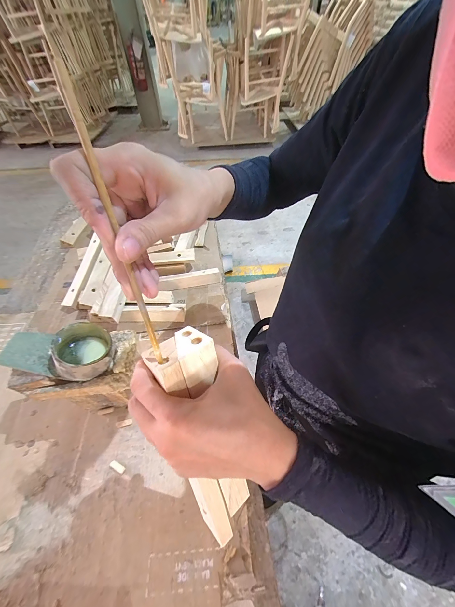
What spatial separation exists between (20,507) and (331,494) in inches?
21.03

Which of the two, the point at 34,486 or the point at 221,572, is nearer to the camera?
the point at 221,572

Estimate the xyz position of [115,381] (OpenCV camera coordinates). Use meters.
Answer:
(-0.187, 0.131, 0.398)

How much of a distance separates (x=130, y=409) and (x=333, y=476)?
16.7 cm

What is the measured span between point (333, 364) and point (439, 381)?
0.289 feet

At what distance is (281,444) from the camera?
7.11 inches

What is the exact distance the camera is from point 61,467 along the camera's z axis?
0.446 metres

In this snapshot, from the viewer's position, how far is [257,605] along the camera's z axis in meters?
0.341

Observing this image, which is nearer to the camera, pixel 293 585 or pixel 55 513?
pixel 55 513

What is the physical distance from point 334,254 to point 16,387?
475 mm

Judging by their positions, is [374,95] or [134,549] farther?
[134,549]

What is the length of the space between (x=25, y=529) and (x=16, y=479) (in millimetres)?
84

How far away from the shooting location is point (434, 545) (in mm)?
186

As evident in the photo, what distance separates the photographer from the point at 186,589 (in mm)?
350

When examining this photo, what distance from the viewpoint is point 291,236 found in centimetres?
195.5

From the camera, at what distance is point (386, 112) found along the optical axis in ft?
0.624

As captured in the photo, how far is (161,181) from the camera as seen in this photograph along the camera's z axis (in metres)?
0.172

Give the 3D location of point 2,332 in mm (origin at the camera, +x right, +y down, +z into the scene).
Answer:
(-587, 76, 623)

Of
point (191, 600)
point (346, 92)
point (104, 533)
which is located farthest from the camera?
point (104, 533)

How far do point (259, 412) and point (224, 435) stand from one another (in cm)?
3.2

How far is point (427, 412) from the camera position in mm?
146

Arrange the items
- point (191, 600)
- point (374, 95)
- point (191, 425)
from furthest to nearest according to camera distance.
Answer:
point (191, 600), point (374, 95), point (191, 425)

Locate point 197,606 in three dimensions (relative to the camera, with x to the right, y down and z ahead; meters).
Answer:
(-0.042, 0.433, 0.340)
